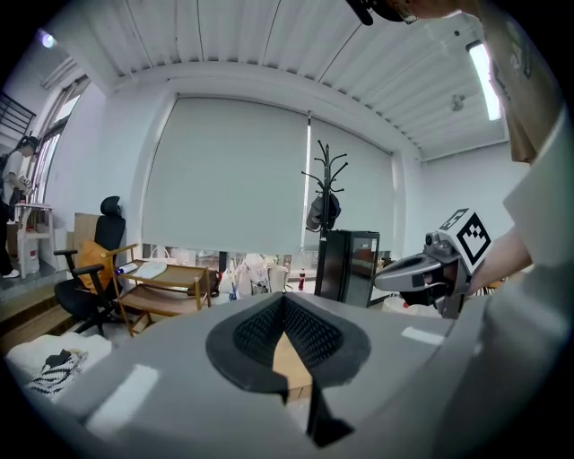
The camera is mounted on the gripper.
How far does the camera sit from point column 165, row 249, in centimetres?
142.0 cm
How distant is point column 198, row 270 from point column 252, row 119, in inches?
67.0 in
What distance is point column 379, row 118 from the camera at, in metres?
1.608 m
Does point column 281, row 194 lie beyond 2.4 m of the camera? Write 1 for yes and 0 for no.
0
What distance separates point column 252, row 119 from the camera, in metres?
1.359 m
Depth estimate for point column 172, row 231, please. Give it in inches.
45.2 in
